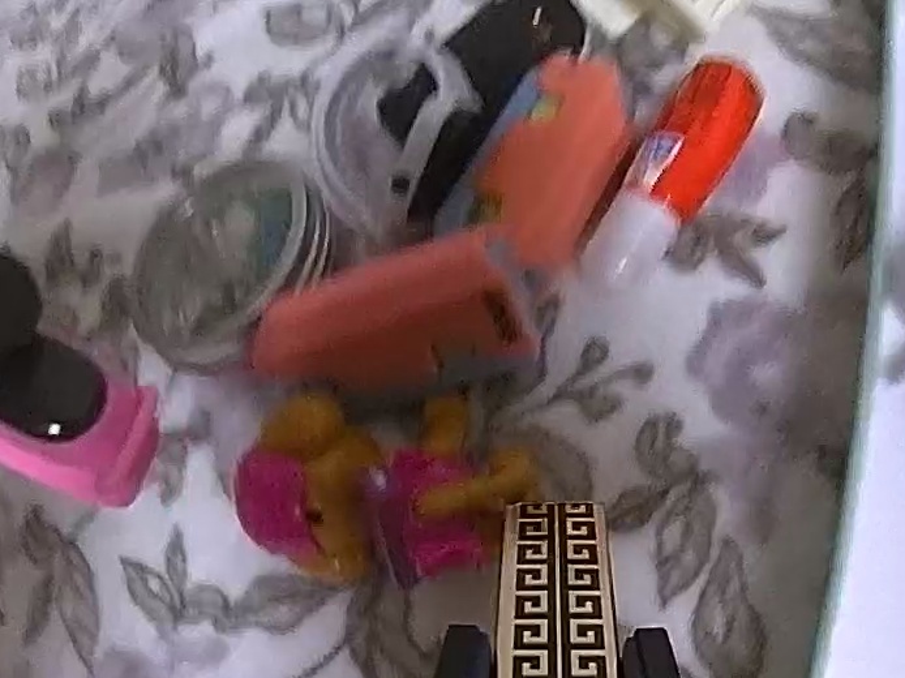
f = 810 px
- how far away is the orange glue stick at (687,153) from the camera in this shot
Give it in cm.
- 19.9 centimetres
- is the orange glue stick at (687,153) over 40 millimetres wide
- no
